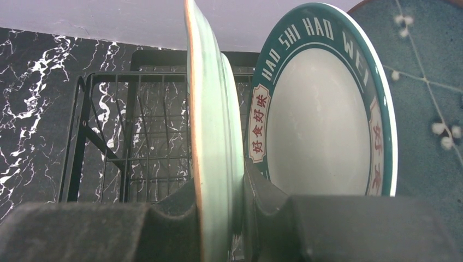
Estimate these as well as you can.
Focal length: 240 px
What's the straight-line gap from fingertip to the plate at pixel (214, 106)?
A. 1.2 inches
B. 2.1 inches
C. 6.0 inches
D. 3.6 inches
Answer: B
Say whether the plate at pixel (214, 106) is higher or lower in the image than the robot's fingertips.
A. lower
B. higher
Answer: B
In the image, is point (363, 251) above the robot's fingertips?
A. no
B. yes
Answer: A
